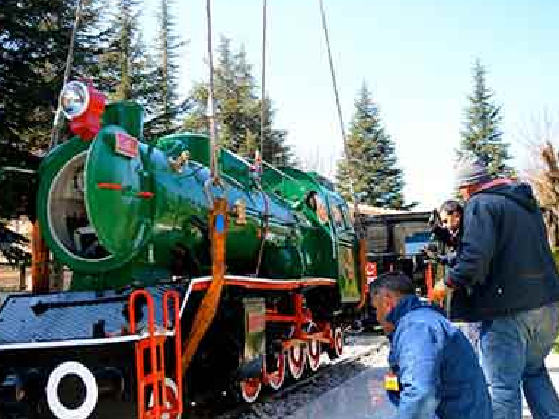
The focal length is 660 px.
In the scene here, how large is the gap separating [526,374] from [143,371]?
7.87ft

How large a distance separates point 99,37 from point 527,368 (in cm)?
1871

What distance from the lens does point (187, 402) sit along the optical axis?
5149 millimetres

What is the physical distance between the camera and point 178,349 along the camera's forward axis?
13.4ft

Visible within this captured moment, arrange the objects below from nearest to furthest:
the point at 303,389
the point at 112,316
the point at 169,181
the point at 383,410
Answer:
1. the point at 112,316
2. the point at 169,181
3. the point at 383,410
4. the point at 303,389

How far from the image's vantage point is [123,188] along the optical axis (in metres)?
4.48

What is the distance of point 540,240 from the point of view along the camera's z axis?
4061mm

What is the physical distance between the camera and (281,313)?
7.24 metres

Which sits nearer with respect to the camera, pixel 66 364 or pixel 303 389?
pixel 66 364

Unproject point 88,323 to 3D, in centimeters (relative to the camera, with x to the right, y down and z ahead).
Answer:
(-124, 74, 425)

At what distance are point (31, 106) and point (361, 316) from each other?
8.46 metres

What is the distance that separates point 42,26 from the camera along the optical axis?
1643 centimetres

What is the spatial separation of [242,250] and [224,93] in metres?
31.8

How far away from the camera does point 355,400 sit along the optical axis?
21.4 ft

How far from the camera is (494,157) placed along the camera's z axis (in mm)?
40842

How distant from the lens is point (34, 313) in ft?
14.8

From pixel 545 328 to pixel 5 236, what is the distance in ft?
43.2

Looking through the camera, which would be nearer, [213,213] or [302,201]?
[213,213]

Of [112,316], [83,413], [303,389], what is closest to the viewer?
[83,413]

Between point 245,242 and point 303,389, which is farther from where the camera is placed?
point 303,389

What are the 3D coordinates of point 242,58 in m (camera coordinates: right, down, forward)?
(-2.28, -9.26, 40.82)

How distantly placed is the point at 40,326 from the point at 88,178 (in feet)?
3.39

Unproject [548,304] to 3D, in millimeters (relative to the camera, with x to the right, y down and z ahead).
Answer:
(1629, 579, 3941)
